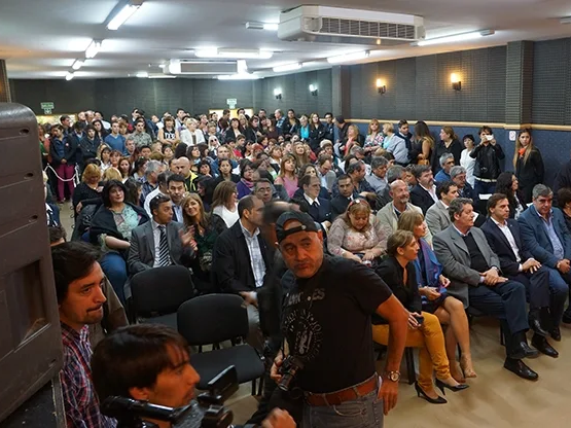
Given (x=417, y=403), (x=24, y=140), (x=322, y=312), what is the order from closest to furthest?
(x=24, y=140), (x=322, y=312), (x=417, y=403)

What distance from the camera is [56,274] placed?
168cm

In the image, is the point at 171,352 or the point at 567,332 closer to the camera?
the point at 171,352

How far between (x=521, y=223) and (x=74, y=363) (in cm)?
420

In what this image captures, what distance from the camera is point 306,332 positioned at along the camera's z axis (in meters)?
1.99

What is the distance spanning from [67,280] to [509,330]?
3334 millimetres

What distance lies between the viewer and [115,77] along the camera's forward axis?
1703 cm

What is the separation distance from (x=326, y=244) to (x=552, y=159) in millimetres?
5139

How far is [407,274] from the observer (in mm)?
3625

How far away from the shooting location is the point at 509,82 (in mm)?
8378

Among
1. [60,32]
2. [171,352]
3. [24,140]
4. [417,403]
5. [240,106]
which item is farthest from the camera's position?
[240,106]

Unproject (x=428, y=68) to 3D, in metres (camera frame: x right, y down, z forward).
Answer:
(2.79, -2.83, 10.37)

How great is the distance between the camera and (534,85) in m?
8.18

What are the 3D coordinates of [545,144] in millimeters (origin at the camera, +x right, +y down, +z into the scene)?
(3968, -1058, 8071)

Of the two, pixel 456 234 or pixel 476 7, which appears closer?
pixel 456 234

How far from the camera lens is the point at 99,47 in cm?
796

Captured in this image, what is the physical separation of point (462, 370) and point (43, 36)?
618 centimetres

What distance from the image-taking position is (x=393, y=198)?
16.2 ft

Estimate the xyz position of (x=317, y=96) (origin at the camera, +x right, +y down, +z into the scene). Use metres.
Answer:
(0.88, -3.23, 14.69)

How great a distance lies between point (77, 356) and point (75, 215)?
195 inches

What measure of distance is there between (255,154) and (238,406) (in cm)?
567

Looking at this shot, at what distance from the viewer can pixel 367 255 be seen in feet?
14.4
